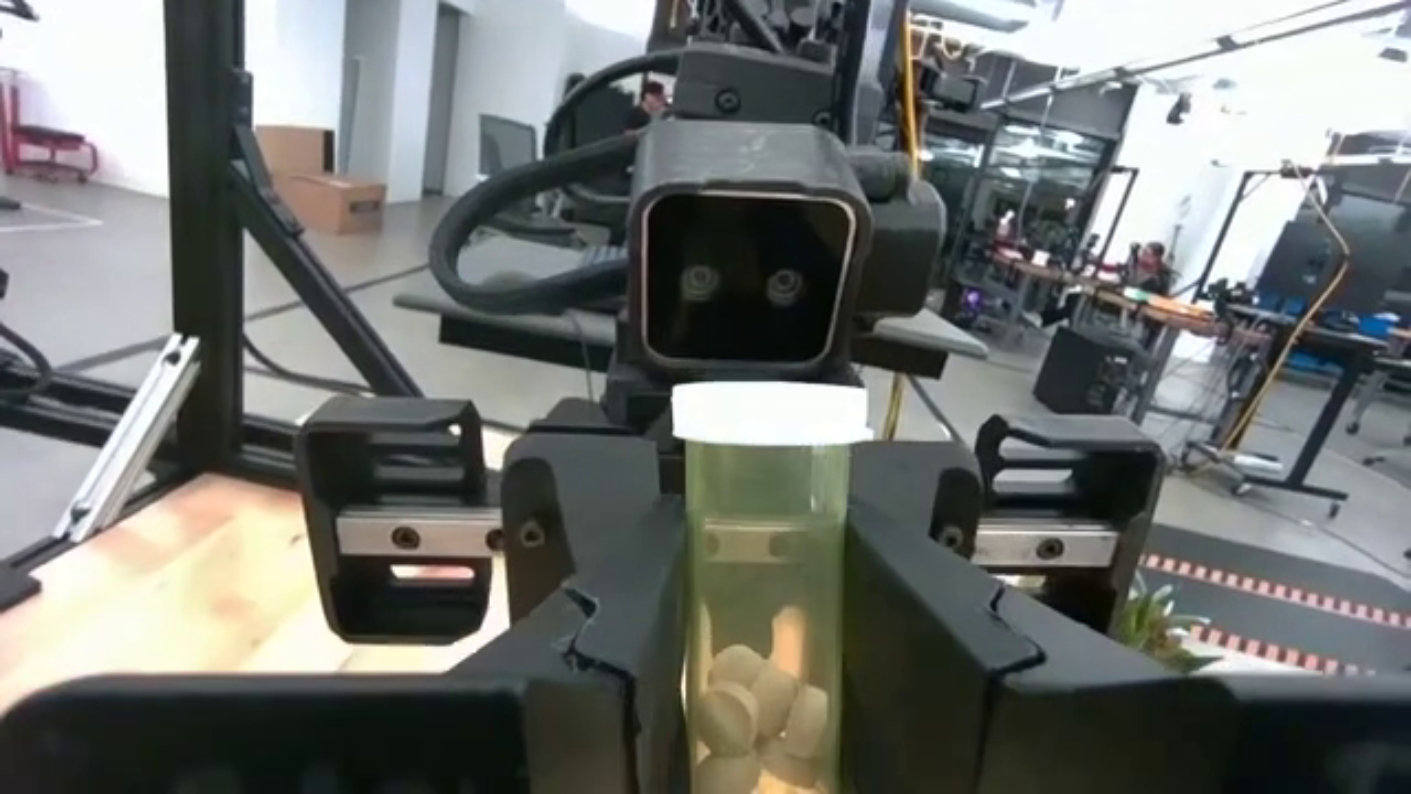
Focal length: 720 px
Operator: distance camera the white cap @ 728,411
(Unit: cm) No need to be exact. Tell me briefly.
Robot: 9 cm from the camera.
